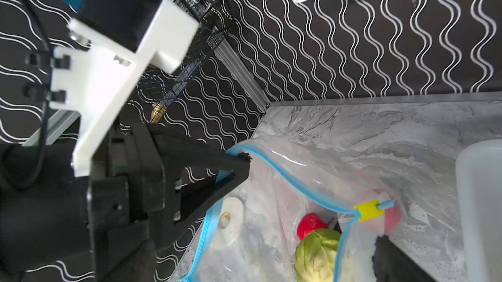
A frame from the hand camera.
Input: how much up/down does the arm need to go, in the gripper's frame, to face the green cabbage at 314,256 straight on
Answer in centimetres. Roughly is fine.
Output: Target offset 18 centimetres down.
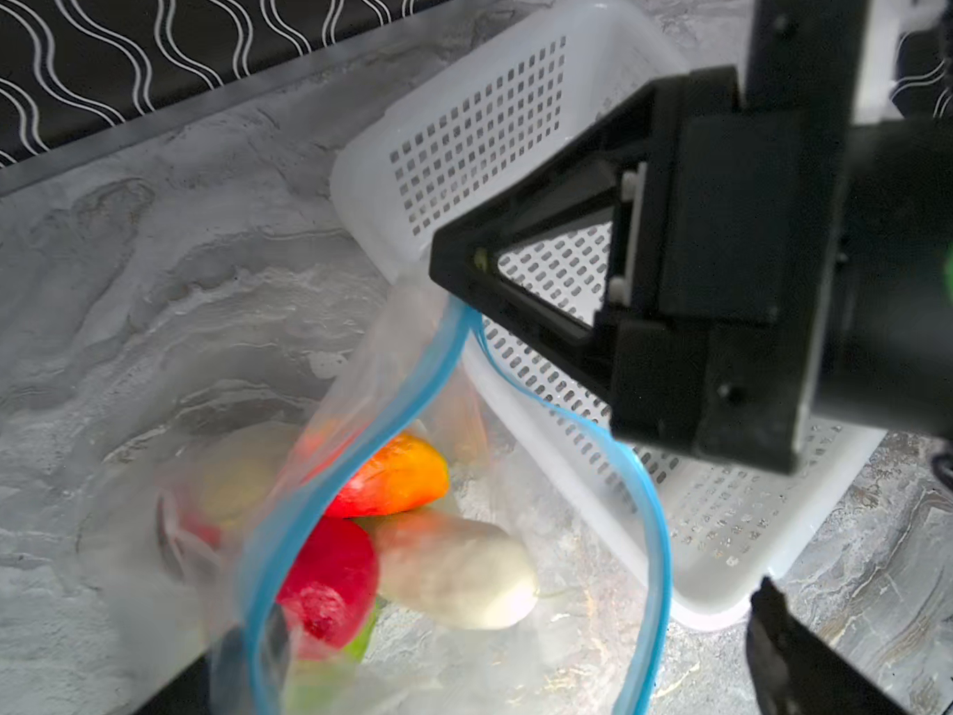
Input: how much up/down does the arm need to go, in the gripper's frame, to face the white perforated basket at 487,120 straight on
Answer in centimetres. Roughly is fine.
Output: Target offset 8 centimetres up.
